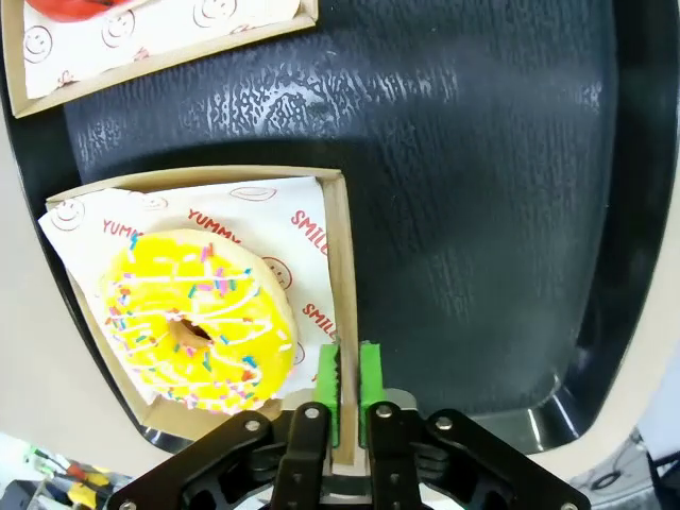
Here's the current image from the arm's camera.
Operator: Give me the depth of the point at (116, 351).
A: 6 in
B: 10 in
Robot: A: 6 in
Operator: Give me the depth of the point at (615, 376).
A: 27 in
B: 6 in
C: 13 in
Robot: B: 6 in
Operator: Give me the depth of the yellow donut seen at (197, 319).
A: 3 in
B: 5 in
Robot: B: 5 in
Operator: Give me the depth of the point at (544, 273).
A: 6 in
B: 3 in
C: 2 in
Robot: A: 6 in
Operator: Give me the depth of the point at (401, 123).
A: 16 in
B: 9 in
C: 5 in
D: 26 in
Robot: C: 5 in
